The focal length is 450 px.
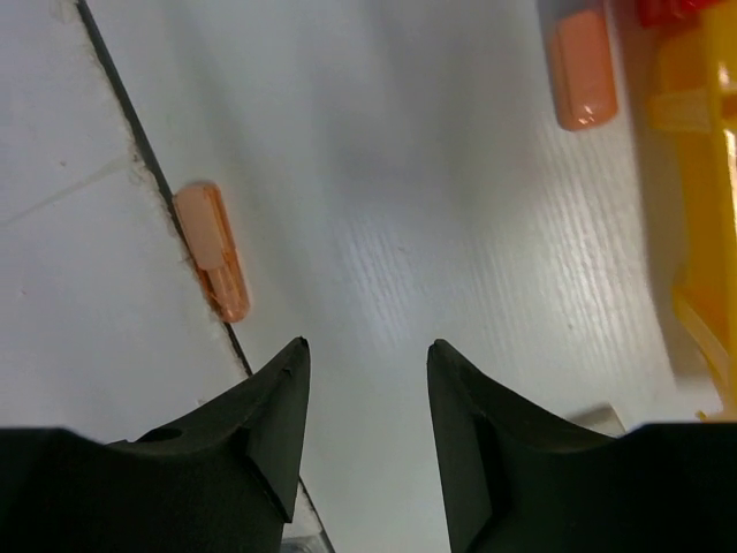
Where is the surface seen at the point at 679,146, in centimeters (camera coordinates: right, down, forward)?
(12.9, -5.8, 19.1)

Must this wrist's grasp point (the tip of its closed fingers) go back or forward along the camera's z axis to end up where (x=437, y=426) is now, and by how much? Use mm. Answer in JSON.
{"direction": "back", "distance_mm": 20}

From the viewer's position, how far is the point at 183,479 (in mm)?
49

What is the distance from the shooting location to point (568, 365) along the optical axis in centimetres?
24.2

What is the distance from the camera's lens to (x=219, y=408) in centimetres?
8.9

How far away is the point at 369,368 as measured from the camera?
27.5 cm

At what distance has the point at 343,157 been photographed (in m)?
0.238

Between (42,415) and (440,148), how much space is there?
0.385m

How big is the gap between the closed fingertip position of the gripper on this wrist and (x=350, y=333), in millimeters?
123

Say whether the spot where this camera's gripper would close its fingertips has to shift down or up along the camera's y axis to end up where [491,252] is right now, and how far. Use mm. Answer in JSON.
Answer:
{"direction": "up", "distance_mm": 37}

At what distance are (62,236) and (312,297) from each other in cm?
17.9

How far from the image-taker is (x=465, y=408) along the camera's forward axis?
0.090m

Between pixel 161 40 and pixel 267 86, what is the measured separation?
0.067 m

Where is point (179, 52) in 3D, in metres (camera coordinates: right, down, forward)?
(-0.107, -0.125, 0.243)

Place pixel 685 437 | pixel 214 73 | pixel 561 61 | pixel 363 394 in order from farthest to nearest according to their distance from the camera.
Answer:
pixel 363 394
pixel 214 73
pixel 561 61
pixel 685 437

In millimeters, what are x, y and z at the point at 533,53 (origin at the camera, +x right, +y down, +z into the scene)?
(70, -102, 200)

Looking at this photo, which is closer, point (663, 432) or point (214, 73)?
point (663, 432)

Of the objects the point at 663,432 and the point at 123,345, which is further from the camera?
the point at 123,345

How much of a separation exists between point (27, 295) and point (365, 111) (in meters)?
0.287

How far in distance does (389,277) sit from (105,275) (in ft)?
0.641

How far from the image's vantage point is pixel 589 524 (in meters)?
0.048

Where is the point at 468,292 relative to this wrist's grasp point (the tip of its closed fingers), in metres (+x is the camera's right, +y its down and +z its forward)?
(0.052, -0.016, 0.095)

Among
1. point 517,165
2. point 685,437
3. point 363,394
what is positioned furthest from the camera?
point 363,394

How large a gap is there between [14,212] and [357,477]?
0.295 metres

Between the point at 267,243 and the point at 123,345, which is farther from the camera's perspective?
the point at 123,345

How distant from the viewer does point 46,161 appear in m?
0.284

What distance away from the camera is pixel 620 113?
0.652 ft
